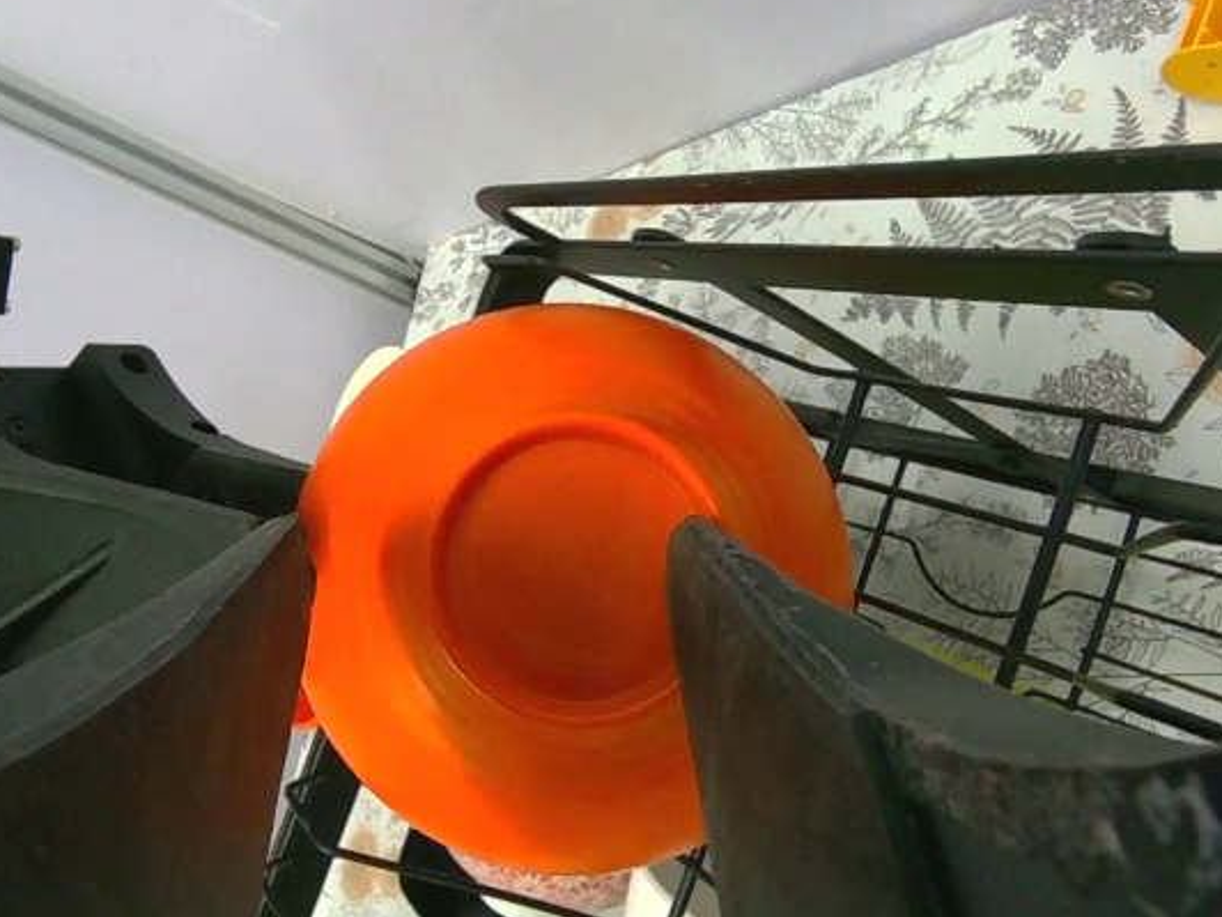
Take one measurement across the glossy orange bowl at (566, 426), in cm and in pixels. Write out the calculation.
Actual span ~ 9.6 cm
Edges: (402, 815), (704, 342)
Span in the image = sqrt((704 - 402)**2 + (815 - 342)**2) = 561 px
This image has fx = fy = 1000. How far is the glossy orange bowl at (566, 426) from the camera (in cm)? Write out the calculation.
Depth = focal length * actual span / span in the image = 1000 * 9.6 / 561 = 17.1 cm
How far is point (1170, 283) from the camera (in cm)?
12.8
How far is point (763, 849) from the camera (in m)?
0.099
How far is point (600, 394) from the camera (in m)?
0.168
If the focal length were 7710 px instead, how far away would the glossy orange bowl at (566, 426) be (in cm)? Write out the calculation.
Depth = focal length * actual span / span in the image = 7710 * 9.6 / 561 = 131.9 cm
